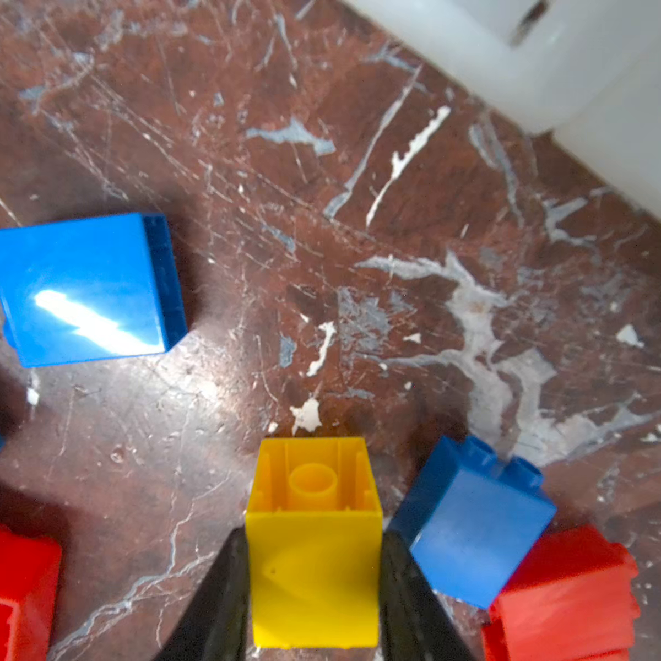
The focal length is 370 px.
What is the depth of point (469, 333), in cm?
10.6
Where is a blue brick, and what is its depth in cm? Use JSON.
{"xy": [475, 513], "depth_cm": 10.4}
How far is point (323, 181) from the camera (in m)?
0.096
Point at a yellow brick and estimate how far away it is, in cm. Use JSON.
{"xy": [313, 513], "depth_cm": 8.6}
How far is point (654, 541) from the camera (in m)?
0.125
